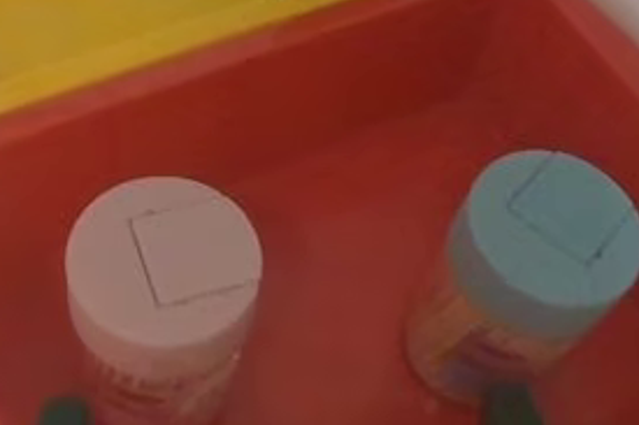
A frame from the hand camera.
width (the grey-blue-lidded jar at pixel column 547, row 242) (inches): 1.8
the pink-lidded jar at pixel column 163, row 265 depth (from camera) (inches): 8.9
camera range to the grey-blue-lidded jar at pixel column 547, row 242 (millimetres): 238
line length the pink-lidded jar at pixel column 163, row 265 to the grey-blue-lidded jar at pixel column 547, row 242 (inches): 3.9
